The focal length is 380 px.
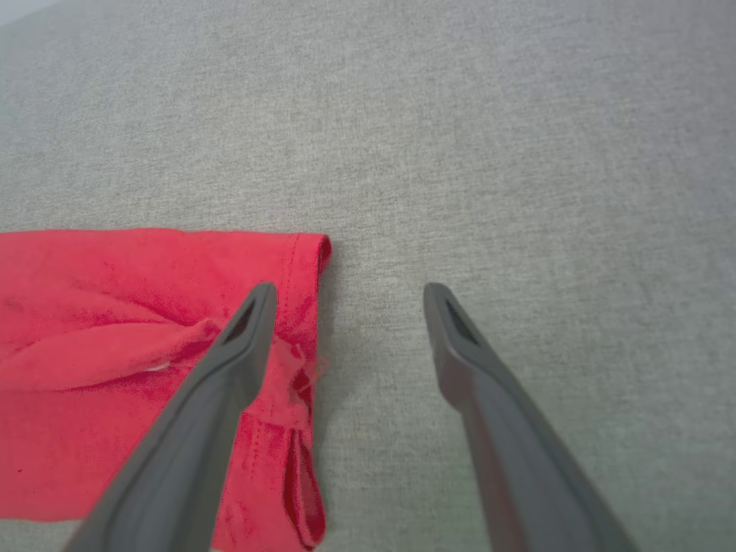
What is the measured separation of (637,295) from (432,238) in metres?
0.08

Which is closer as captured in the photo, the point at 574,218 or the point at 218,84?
the point at 574,218

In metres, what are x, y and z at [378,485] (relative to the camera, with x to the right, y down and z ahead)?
(0.004, 0.078, 0.140)

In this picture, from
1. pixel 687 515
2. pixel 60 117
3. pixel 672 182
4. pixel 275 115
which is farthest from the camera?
pixel 60 117

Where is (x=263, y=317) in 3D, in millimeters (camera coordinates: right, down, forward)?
(-26, 10, 91)

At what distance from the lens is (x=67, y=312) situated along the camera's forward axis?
0.17 m

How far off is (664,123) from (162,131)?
0.25 metres

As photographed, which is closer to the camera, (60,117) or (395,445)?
(395,445)

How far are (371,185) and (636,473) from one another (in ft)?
0.48

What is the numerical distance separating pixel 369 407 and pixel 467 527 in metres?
0.05

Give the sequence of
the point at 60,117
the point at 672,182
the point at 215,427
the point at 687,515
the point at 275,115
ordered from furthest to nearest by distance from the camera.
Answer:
the point at 60,117
the point at 275,115
the point at 672,182
the point at 687,515
the point at 215,427

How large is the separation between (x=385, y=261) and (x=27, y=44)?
409mm

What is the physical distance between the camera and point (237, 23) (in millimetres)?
242

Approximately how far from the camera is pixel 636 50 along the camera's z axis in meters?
0.18

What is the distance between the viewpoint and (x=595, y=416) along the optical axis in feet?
0.44

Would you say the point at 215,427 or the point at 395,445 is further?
the point at 395,445

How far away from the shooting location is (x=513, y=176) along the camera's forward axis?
16.5 cm

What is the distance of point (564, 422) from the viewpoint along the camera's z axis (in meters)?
0.14

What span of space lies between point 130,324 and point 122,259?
3.4 centimetres

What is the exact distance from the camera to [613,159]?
0.526 feet

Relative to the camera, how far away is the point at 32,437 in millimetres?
165

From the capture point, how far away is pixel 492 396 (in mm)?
73

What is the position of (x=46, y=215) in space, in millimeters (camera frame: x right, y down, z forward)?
(-188, -36, 204)
